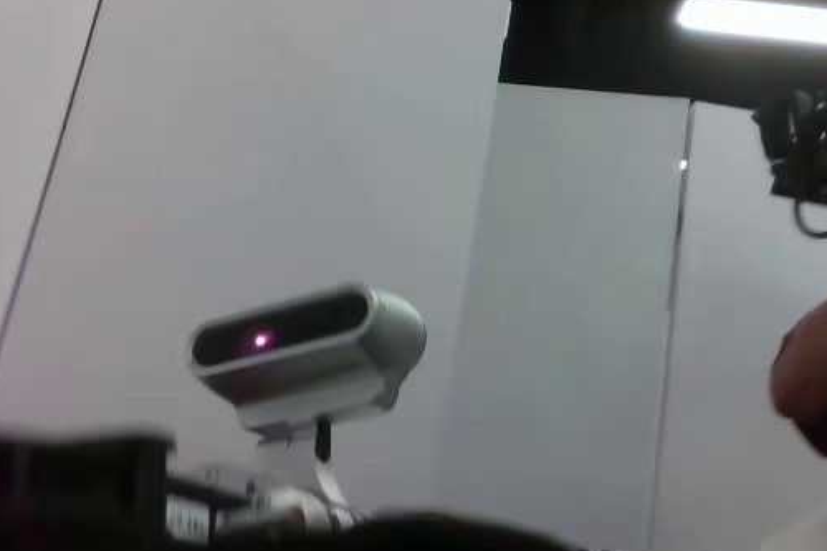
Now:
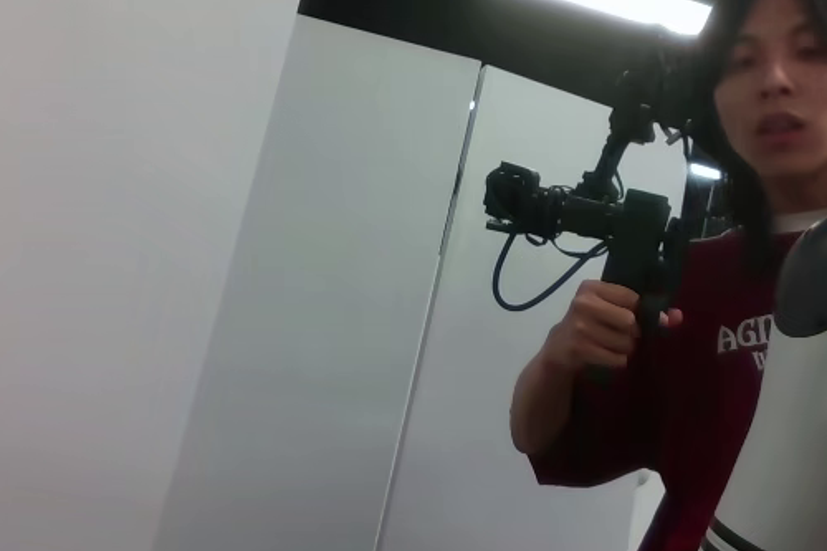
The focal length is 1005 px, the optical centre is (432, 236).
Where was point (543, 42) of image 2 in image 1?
[756, 89]
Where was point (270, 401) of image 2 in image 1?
[515, 451]
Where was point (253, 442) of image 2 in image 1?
[504, 493]
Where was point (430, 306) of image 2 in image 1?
[666, 346]
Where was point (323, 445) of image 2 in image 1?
[573, 493]
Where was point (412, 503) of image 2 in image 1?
[672, 549]
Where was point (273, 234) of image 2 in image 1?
[500, 289]
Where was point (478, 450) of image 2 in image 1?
[736, 491]
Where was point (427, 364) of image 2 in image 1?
[670, 405]
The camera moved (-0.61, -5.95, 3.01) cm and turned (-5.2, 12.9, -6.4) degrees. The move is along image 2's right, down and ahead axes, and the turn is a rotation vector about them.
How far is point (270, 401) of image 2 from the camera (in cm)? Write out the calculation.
In image 1: (515, 451)
Lens distortion: small
Without the rotation = (515, 451) rotated by (5.2, -12.9, 6.4) degrees = (269, 354)
Shift in y = 354 - 401 = -47 px
Pixels from centre = 354 - 236 = 118 px
Depth = (focal length × move down - pixels from centre × move ahead) / shift = (1005 × (-5.95) - 118 × 3.01) / (-47) = (-5979.75 - 355.18) / (-47) = -6334.93 / (-47) = 134.8 cm
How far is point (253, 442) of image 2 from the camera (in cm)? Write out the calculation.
In image 1: (504, 493)
Lens distortion: small
Without the rotation = (504, 493) rotated by (5.2, -12.9, 6.4) degrees = (253, 394)
Shift in y = 394 - 442 = -48 px
Pixels from centre = 394 - 236 = 158 px
Depth = (focal length × move down - pixels from centre × move ahead) / shift = (1005 × (-5.95) - 158 × 3.01) / (-48) = (-5979.75 - 475.58) / (-48) = -6455.33 / (-48) = 134.5 cm
